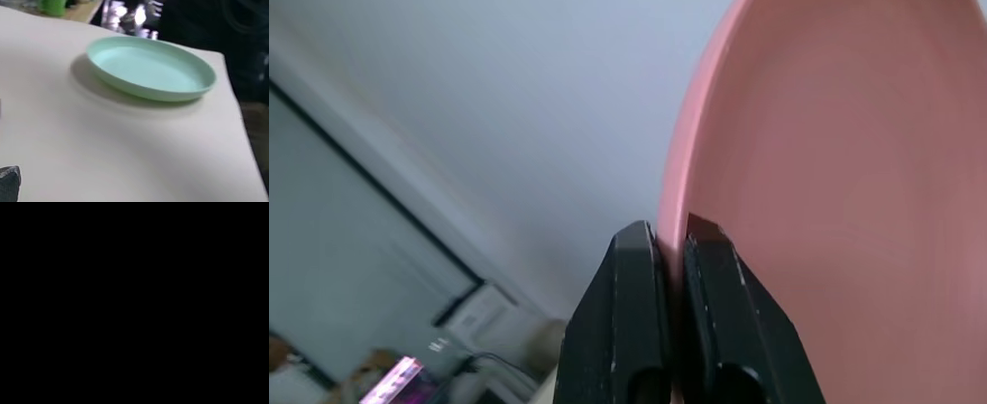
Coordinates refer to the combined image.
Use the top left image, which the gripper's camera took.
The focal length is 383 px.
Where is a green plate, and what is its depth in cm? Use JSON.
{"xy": [152, 68], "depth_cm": 59.9}
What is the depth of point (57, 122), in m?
0.42
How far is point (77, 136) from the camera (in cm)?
39.9
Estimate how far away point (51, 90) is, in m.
0.48
